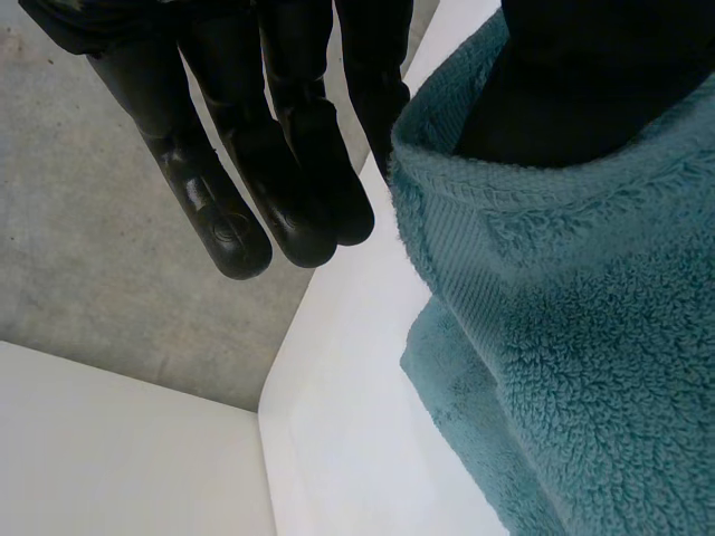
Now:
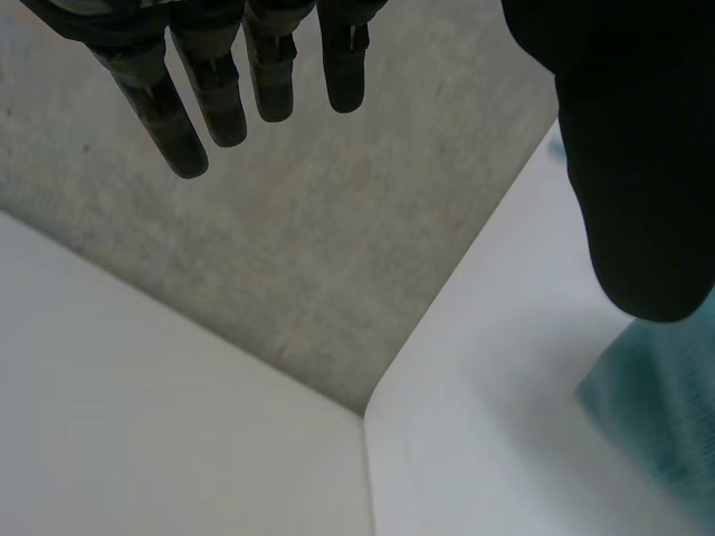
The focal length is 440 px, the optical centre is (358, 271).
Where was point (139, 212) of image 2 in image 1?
out of view
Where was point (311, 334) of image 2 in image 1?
[191, 343]
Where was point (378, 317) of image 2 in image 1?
[255, 315]
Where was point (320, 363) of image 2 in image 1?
[205, 369]
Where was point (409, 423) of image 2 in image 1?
[293, 410]
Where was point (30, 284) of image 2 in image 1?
out of view
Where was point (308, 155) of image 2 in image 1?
[155, 169]
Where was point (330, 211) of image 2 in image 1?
[188, 221]
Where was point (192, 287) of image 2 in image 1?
[51, 320]
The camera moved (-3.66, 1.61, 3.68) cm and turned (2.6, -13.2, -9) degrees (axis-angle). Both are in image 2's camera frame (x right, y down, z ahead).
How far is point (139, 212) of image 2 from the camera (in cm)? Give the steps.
Same point in image 1: out of view, so can't triangulate
Depth ≈ 54.2 cm
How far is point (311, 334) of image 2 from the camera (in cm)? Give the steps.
Same point in image 1: (191, 343)
Lens distortion: small
Corrected for the turn = (191, 343) rotated by (-2.6, 13.2, 9) degrees = (288, 341)
Shift in x = 288 − 311 = -23 px
Pixels from centre = 288 − 358 = -70 px
Depth = (focal length × move right − pixels from centre × move ahead) / shift = (440 × (-3.66) − (-70) × 3.68) / (-23) = (-1610.4 − (-257.6)) / (-23) = -1352.8 / (-23) = 58.8 cm
